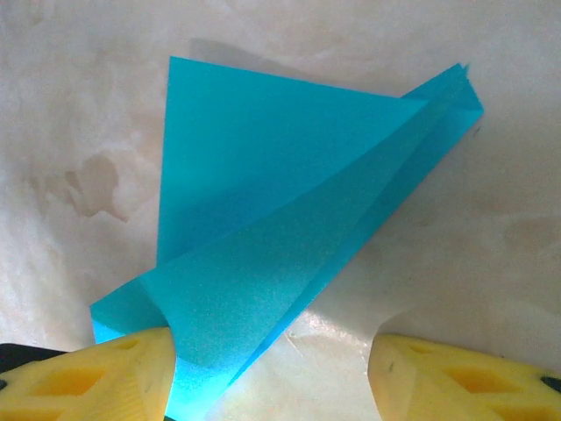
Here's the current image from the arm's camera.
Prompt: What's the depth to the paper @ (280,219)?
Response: 80 mm

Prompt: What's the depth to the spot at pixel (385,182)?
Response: 74 mm

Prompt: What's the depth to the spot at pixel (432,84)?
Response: 73 mm

